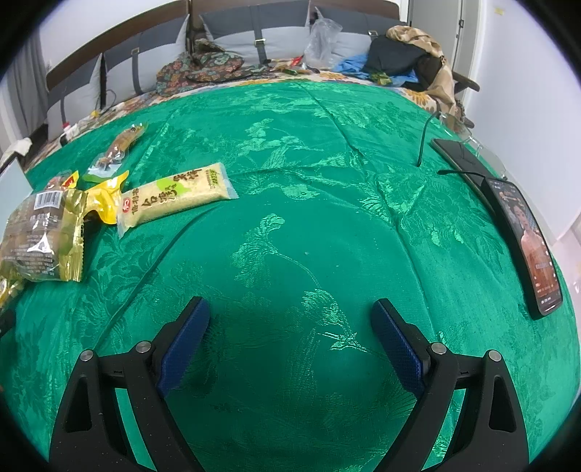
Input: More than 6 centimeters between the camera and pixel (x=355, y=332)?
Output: yes
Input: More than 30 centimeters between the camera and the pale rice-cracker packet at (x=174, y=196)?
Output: no
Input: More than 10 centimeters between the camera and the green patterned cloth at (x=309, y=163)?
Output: yes
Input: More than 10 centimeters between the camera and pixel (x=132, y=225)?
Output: yes
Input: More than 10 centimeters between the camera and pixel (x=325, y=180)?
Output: yes
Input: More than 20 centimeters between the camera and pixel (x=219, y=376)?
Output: no
